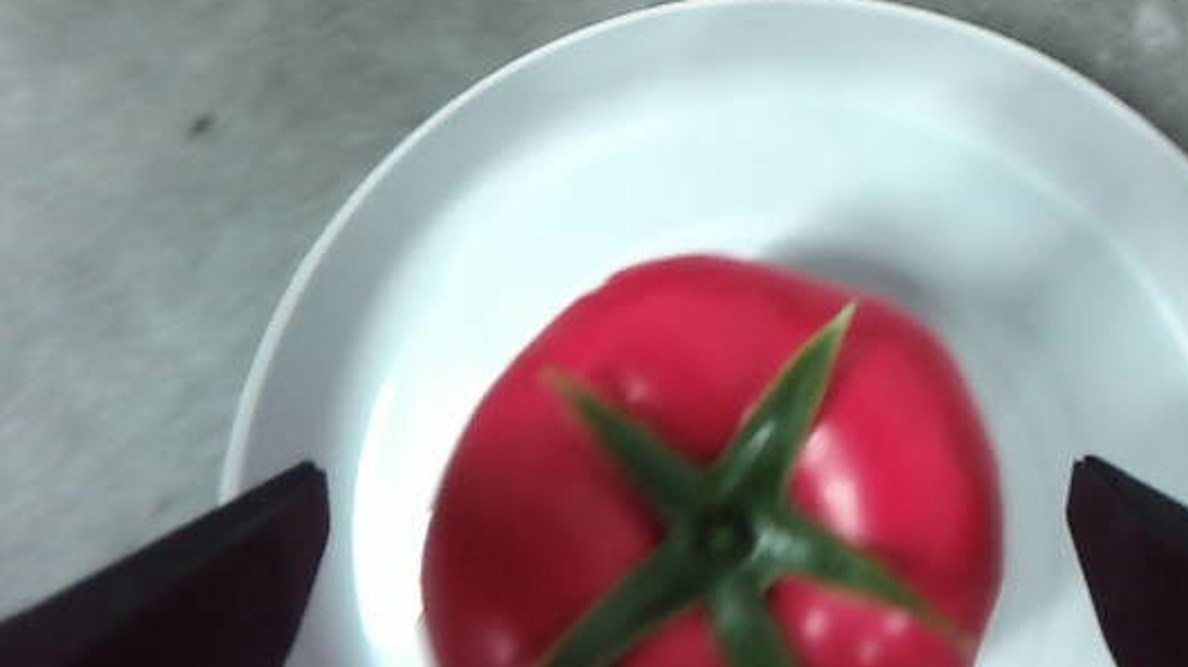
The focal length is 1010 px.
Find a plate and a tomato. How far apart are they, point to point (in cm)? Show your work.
Plate: at (891, 151), depth ≈ 18.1 cm
Tomato: at (658, 612), depth ≈ 11.5 cm
Gap across the image ≈ 7.1 cm
Depth gap = 18.1 − 11.5 = 6.6 cm
Distance = √(gap across the image² + depth gap²) = √(7.1² + 6.6²) = 9.7 cm
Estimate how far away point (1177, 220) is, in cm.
16.3
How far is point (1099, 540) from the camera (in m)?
0.113
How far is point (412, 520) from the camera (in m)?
0.188
